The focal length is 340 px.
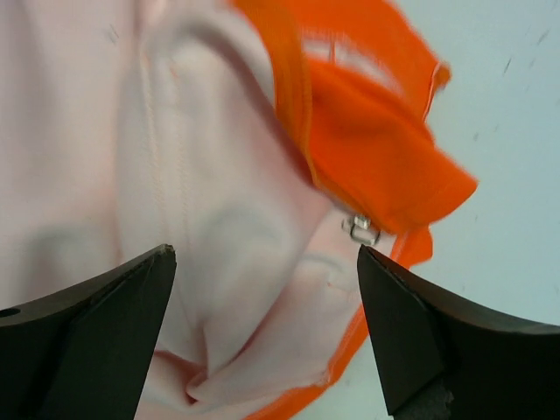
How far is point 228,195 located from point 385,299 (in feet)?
0.43

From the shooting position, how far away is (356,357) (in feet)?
1.00

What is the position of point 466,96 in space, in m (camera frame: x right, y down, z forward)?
(0.165, -0.105, 0.301)

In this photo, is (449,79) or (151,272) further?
(449,79)

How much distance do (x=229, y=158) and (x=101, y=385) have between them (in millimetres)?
156

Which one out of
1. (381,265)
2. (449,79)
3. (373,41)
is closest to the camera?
(381,265)

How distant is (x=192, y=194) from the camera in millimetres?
212

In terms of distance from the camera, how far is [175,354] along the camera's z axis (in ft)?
0.73

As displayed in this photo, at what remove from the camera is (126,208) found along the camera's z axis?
208 millimetres

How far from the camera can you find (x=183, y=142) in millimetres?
210

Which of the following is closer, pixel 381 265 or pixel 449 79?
pixel 381 265

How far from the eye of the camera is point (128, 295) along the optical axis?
10.3cm

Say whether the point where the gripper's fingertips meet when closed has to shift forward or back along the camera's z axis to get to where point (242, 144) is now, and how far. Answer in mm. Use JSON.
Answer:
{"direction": "forward", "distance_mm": 77}

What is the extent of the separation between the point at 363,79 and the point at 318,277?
146 millimetres

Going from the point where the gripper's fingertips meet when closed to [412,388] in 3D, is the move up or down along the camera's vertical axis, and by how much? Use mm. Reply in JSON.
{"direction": "down", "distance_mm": 29}

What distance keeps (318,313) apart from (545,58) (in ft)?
1.01

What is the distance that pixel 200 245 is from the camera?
218 millimetres

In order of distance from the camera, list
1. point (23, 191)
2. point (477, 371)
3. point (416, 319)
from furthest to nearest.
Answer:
point (23, 191) > point (416, 319) > point (477, 371)

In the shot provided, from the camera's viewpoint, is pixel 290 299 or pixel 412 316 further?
pixel 290 299

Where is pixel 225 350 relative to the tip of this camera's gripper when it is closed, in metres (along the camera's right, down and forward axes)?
(-0.029, 0.070, 0.068)

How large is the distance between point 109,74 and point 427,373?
226 mm

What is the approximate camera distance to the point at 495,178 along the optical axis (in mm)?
311

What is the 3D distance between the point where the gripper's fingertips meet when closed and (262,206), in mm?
80

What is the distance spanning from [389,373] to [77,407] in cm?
8.7

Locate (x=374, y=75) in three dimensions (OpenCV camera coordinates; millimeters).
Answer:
(65, -96, 236)

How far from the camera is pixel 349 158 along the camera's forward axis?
0.23 m

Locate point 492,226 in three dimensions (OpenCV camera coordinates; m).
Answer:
(0.196, 0.010, 0.314)
